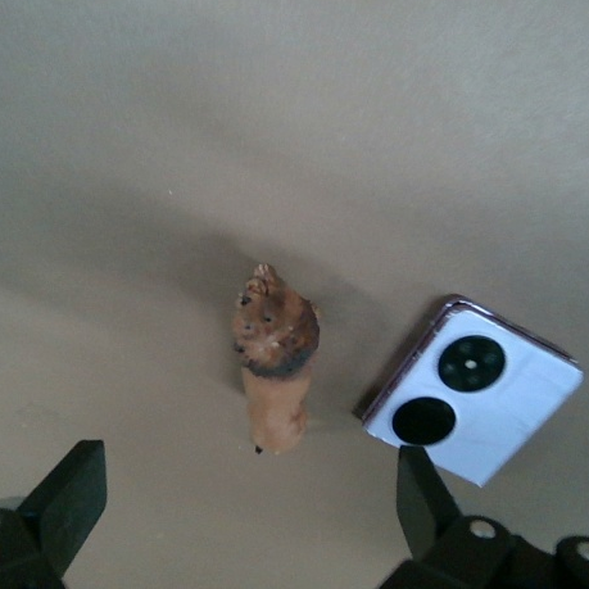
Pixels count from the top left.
Input: Across and up/down, how far is the phone from where the TCP is pointing?
(a) left by 4in / up by 0in (b) right by 4in / up by 0in
Output: b
Input: Along the tool's pointing axis, how far past the tip is the phone?
(a) 3in (b) 1in
Output: a
